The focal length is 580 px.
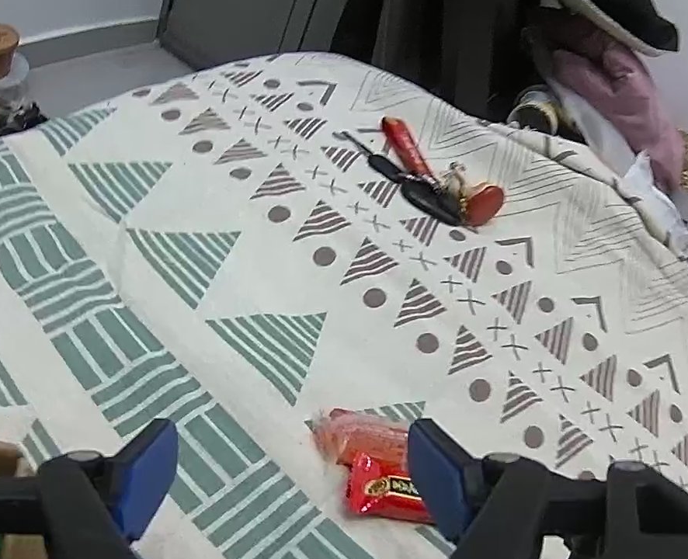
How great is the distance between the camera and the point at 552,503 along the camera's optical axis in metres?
0.09

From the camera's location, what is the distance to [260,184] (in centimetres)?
42.8

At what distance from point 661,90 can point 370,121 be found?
62.9 cm

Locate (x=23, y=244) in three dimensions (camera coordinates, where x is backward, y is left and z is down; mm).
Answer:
(-322, 200, -23)

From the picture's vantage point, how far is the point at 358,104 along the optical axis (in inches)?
22.42

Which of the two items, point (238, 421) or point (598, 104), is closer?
point (238, 421)

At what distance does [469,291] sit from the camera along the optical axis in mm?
421

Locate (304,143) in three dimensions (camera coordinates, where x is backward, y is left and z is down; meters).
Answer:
(-0.483, 0.033, -0.116)

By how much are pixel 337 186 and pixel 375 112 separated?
0.476ft

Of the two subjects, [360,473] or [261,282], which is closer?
[360,473]

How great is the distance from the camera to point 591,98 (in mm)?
683

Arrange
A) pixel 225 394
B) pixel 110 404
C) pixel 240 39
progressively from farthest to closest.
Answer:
1. pixel 240 39
2. pixel 225 394
3. pixel 110 404

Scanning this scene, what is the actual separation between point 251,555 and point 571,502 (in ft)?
0.64

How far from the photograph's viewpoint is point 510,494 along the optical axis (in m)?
0.09

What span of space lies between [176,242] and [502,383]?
23.4 cm

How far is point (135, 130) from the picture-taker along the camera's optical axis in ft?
1.40

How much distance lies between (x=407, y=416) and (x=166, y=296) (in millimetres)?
159

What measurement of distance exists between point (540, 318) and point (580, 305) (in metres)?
0.06

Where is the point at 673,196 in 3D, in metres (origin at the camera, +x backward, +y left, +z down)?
(-0.793, -0.518, -0.131)

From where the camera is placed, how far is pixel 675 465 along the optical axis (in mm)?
361

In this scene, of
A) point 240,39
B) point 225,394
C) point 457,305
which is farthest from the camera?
point 240,39

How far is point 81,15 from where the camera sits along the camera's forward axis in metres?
1.30
